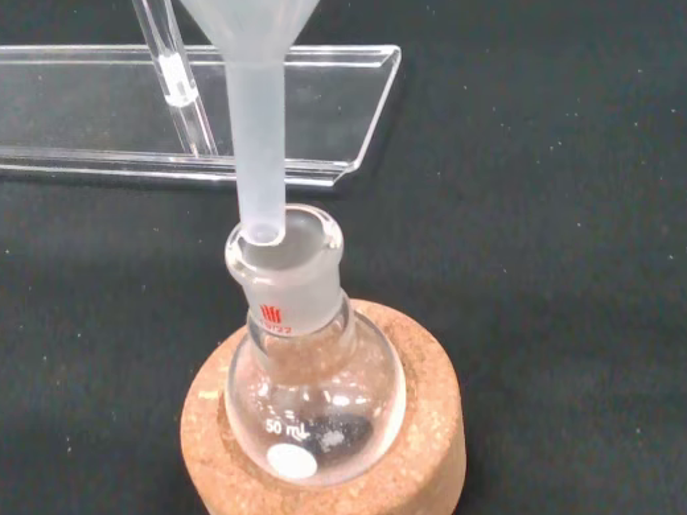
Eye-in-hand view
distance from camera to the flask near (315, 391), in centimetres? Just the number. 19.7
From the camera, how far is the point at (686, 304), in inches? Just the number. 10.5
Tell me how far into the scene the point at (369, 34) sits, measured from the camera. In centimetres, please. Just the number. 42.5
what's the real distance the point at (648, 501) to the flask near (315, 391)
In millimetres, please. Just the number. 98
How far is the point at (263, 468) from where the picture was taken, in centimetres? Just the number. 20.6
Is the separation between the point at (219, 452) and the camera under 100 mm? No
